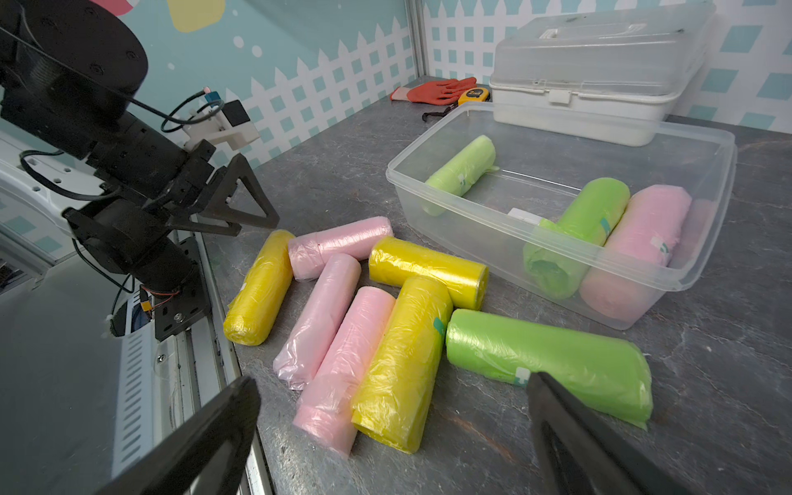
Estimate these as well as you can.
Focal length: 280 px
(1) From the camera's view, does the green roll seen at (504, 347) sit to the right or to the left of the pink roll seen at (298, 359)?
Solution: Right
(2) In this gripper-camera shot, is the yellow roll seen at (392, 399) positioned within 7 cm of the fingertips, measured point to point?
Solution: No
